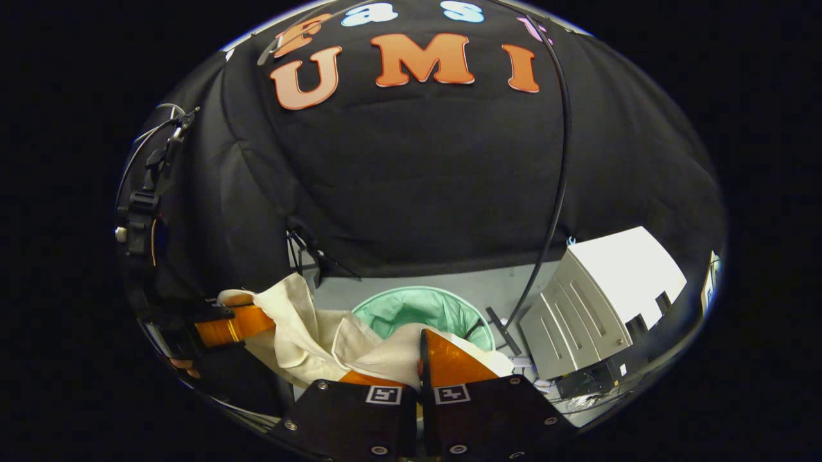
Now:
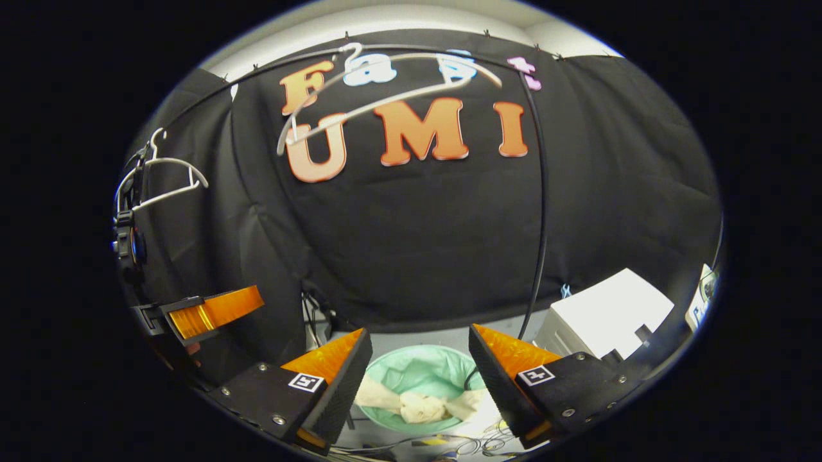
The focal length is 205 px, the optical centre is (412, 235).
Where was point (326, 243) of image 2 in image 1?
[313, 174]
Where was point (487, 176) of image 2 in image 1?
[494, 104]
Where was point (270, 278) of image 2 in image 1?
[253, 217]
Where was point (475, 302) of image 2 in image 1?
[475, 245]
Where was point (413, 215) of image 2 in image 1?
[411, 139]
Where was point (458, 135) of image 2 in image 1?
[463, 64]
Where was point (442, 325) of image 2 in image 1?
[443, 268]
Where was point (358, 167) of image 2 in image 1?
[350, 90]
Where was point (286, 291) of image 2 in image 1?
[269, 232]
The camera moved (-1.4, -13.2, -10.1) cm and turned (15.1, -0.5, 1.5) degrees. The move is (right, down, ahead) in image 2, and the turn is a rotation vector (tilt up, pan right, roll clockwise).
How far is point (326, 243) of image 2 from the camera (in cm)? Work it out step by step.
In image 1: (313, 174)
Lens distortion: too large to triangulate
Depth ~ 102.0 cm
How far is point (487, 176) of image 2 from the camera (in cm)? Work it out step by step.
In image 1: (494, 104)
Lens distortion: too large to triangulate
Depth ~ 88.0 cm
